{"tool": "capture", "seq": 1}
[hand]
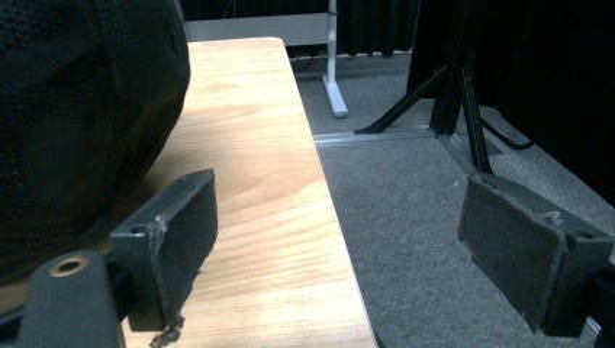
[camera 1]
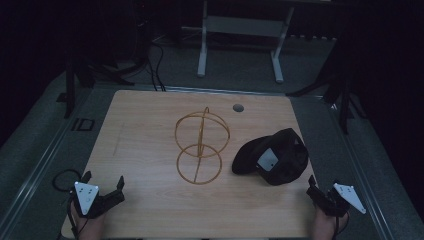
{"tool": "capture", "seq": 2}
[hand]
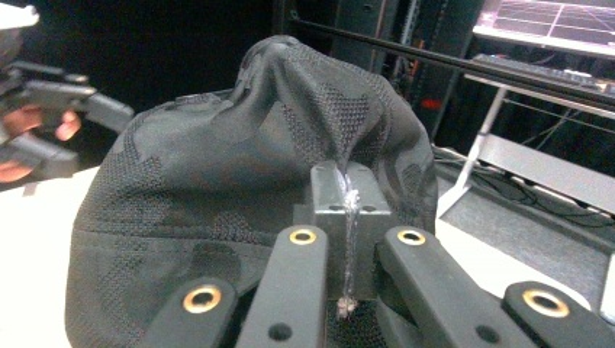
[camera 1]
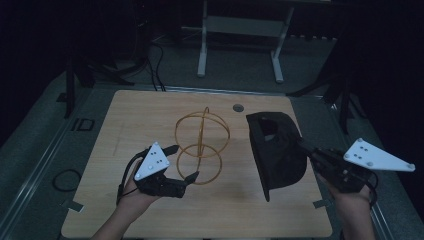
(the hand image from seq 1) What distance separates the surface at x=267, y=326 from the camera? Looks like 127 millimetres.
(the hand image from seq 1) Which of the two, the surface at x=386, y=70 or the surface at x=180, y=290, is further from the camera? I think the surface at x=386, y=70.
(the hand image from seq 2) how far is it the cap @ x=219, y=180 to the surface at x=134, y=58 ~1323 millimetres
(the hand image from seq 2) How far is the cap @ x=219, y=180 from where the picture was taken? I'd estimate 141 millimetres.
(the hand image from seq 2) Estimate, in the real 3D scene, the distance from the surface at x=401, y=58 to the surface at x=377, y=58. About 564 millimetres.
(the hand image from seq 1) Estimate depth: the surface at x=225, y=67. It's 372 millimetres away.
